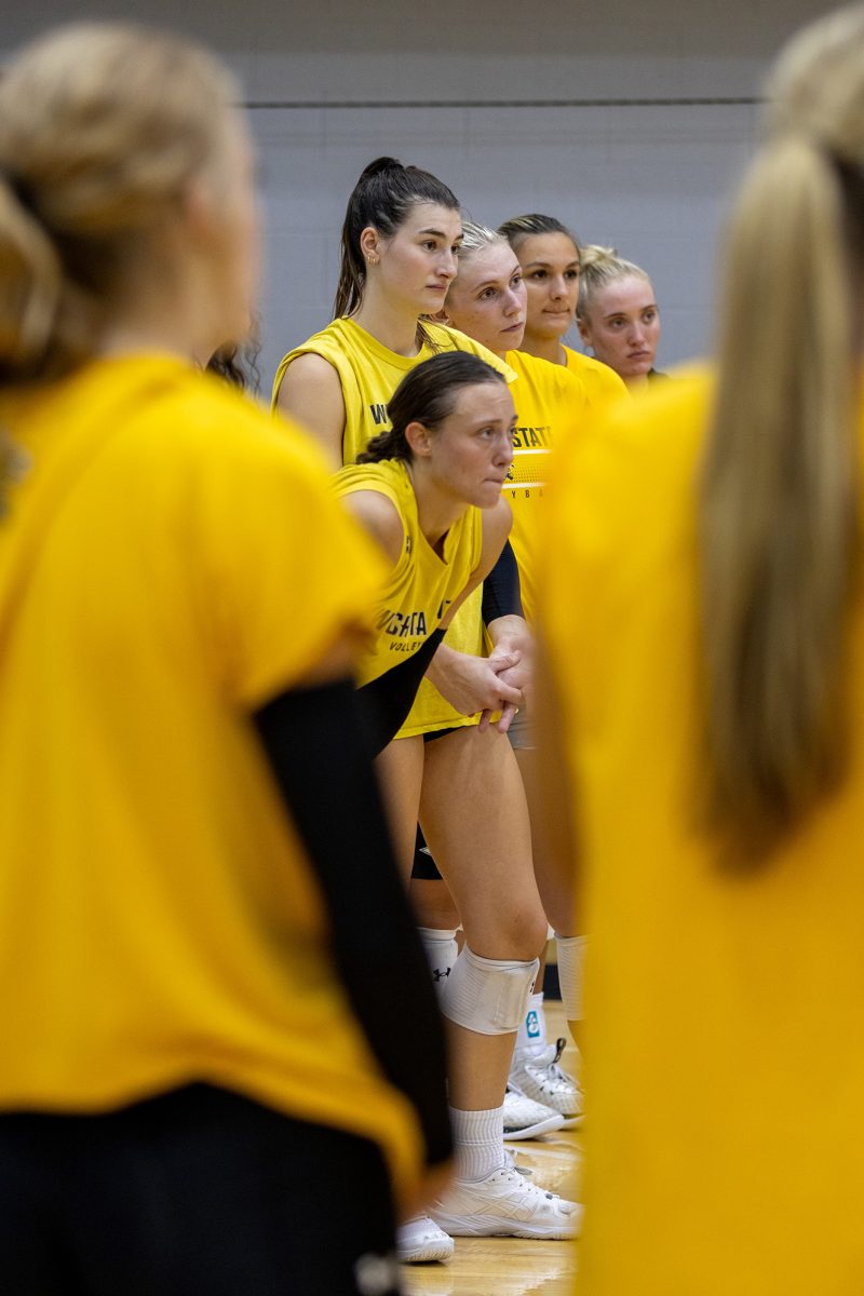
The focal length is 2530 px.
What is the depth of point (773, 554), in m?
2.464
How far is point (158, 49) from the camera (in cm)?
254.5
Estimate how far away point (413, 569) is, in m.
4.216
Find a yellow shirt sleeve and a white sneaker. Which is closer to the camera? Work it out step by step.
Yellow shirt sleeve: at (283, 585), depth ≈ 249.2 cm
White sneaker: at (505, 1210), depth ≈ 430.5 cm
Depths: 249.2 < 430.5
Closer to the camera: yellow shirt sleeve
